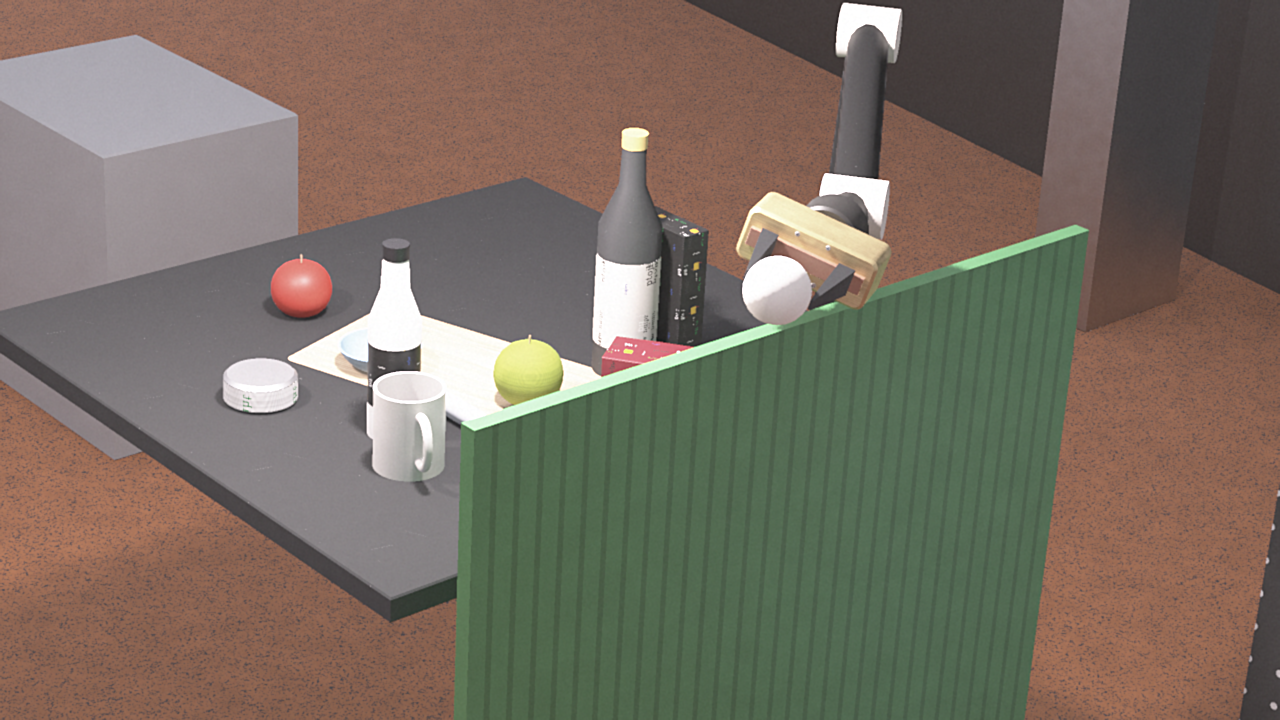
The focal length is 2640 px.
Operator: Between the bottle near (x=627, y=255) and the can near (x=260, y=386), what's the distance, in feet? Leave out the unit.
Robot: 1.5
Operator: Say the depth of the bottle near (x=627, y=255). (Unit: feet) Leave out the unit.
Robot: 10.1
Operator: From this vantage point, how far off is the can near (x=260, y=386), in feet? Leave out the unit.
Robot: 9.9
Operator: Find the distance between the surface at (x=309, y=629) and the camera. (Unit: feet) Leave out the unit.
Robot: 14.0
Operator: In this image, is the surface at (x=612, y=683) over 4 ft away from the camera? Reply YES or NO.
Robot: YES
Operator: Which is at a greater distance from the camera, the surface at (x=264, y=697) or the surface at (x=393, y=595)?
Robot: surface at (x=264, y=697)
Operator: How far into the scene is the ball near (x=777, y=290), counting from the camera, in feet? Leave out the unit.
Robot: 8.3
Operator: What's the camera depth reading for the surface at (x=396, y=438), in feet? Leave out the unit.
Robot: 9.4
